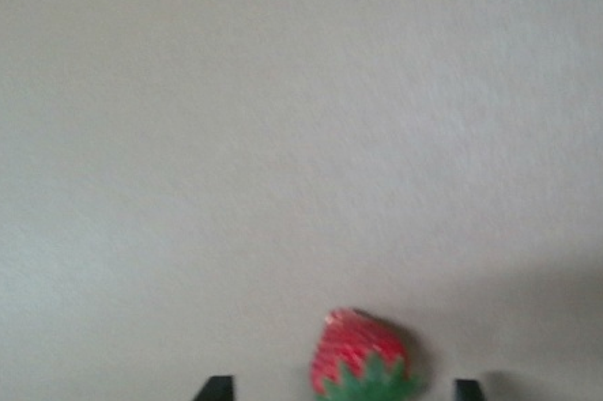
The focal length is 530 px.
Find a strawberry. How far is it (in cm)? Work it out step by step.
Pixel: (361, 378)
Endpoints: (314, 354), (416, 386)
Size in the image = √((416 − 314)² + (386 − 354)²) = 107 px
Physical size ≈ 3.6 cm
Distance from the camera = focal length × physical size / size in the image = 530 × 3.6 / 107 = 17.8 cm
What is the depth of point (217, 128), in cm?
20.2
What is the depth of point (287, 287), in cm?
19.3
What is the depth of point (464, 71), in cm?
16.7
